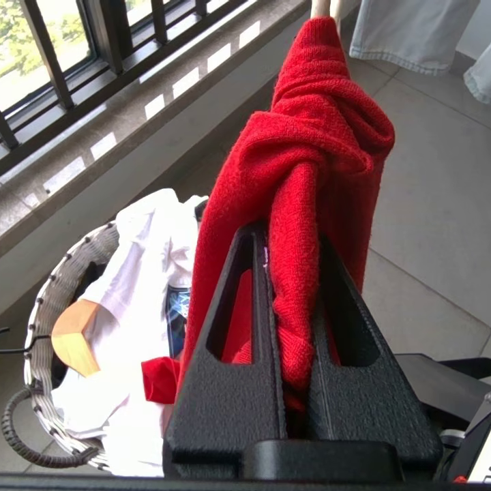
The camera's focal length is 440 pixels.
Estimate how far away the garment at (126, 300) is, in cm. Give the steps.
Actual size ≈ 36.7 cm
Opposite edges: (104, 448), (142, 198)
Size in pixels = √((142 − 104)² + (448 − 198)²) = 253 px
Distance from the camera = focal length × actual size ÷ size in pixels = 440 × 36.7 ÷ 253 = 63.8 cm
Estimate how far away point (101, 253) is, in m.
0.730
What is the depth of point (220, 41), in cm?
104.0
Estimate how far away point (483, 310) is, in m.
1.049
